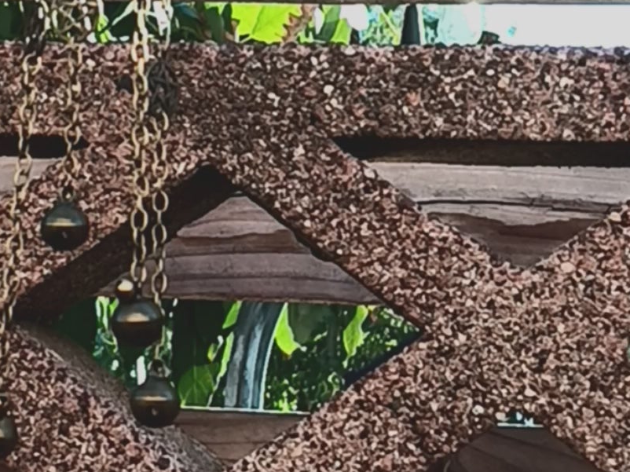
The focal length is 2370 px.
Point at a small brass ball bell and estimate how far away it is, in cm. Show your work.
Pixel: (135, 317)
Edge pixels: (122, 279), (144, 346)
Size in pixels = sqrt((144 - 122)^2 + (346 - 279)^2) = 71 px
Real size ≈ 1.9 cm
Depth = focal length * real size / size in pixels = 2370 * 1.9 / 71 = 63.4 cm
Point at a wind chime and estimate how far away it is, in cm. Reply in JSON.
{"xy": [69, 15], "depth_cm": 71.3}
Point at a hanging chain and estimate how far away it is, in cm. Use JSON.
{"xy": [23, 128], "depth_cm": 68.9}
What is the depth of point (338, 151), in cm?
70.8
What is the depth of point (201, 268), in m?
0.897
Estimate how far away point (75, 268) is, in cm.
72.7
